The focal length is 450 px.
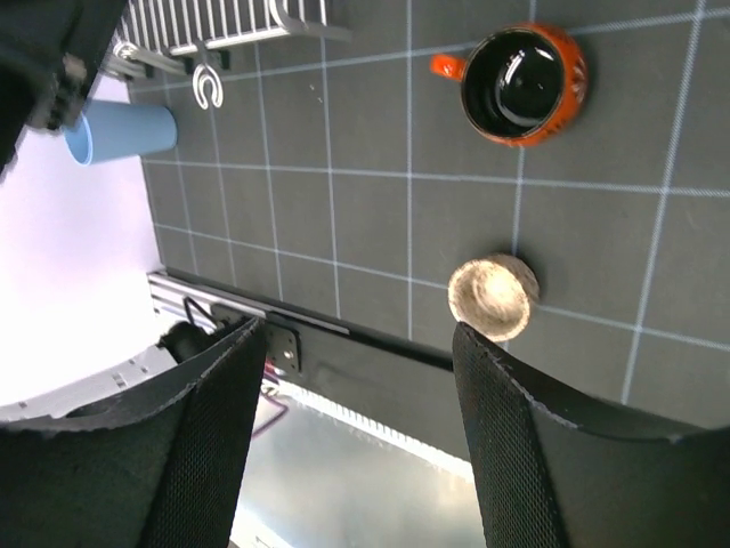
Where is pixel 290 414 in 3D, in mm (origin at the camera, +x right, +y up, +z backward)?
(-117, -216, -681)

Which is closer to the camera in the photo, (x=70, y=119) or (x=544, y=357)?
(x=70, y=119)

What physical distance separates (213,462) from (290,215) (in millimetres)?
480

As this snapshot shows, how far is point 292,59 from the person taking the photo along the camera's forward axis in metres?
0.49

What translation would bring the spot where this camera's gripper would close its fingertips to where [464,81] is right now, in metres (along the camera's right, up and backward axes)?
(0.073, 0.156, -0.169)

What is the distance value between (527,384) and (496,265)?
28.4cm

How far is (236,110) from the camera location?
1.854ft

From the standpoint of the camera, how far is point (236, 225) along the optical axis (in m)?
0.64

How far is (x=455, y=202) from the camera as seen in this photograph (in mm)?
415

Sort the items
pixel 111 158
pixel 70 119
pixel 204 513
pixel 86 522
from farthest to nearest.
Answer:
pixel 111 158
pixel 70 119
pixel 204 513
pixel 86 522

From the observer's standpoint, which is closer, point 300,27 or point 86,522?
point 86,522

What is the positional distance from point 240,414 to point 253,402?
0.052 ft

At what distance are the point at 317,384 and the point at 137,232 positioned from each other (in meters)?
0.46

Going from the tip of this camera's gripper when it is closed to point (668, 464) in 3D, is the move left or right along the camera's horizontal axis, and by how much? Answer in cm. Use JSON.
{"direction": "right", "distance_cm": 3.5}

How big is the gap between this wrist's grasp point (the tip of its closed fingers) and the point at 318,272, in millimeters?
412

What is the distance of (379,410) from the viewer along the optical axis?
0.56 m

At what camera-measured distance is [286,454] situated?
0.72m

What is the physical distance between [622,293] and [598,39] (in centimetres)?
18.9

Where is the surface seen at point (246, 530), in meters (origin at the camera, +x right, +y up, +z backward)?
(-0.243, -0.520, -0.897)

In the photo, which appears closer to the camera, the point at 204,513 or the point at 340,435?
the point at 204,513

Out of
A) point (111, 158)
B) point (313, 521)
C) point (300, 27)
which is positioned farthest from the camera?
point (313, 521)

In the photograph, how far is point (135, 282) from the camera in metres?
0.83

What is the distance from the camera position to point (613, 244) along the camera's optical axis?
0.34 m

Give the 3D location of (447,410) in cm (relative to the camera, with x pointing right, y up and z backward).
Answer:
(8.9, -14.9, -48.7)

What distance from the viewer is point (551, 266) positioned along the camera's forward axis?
0.38m

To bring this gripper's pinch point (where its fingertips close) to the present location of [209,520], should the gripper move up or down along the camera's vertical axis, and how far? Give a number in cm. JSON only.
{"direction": "down", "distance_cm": 3.4}

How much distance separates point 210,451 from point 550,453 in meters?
0.07
